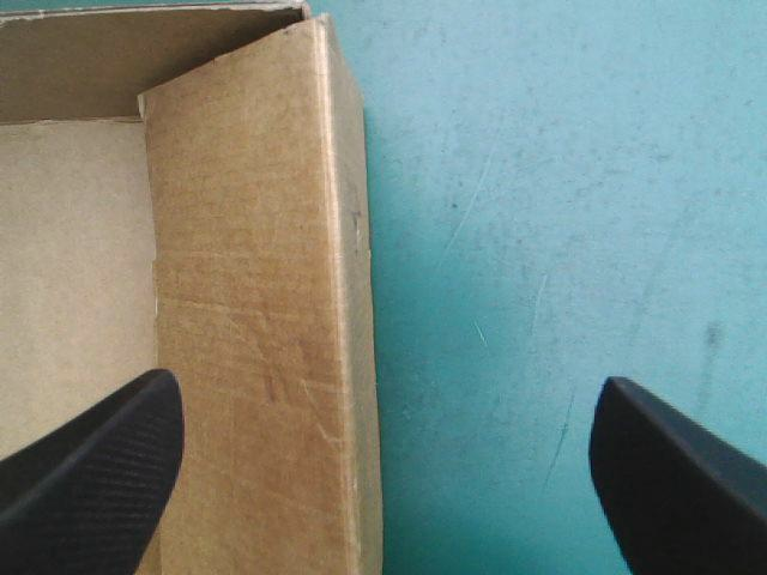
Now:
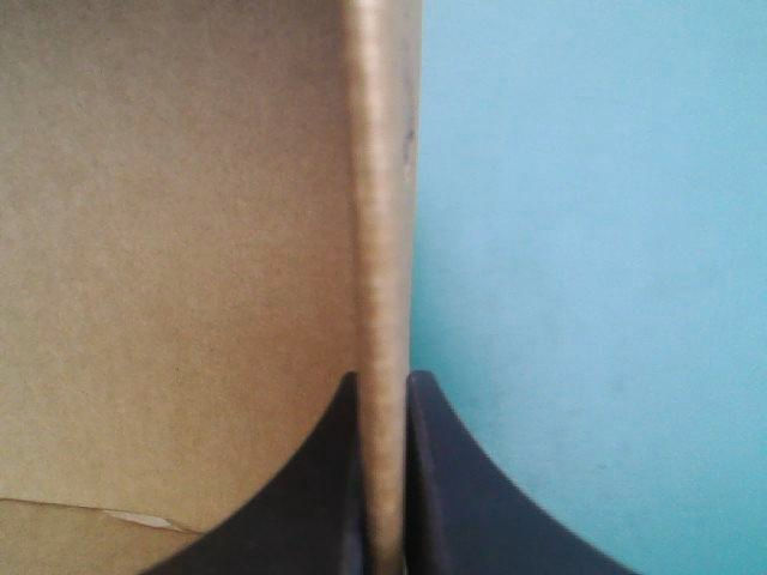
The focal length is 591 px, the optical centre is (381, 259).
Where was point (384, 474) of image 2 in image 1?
moved
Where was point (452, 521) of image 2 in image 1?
on the gripper
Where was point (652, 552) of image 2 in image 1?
out of view
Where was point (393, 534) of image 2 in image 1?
moved
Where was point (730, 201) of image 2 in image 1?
out of view
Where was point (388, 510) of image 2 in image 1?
moved
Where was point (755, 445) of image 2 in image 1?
out of view
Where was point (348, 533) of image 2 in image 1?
on the gripper
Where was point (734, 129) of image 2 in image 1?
out of view
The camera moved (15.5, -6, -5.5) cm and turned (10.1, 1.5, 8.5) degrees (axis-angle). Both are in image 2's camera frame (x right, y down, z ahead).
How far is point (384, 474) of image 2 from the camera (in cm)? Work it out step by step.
Match in image 1: it moved, so can't triangulate
Depth by eye ≈ 8.4 cm
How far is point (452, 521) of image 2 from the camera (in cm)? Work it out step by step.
Match in image 1: it moves with the camera, so can't triangulate
Depth by eye ≈ 7.0 cm
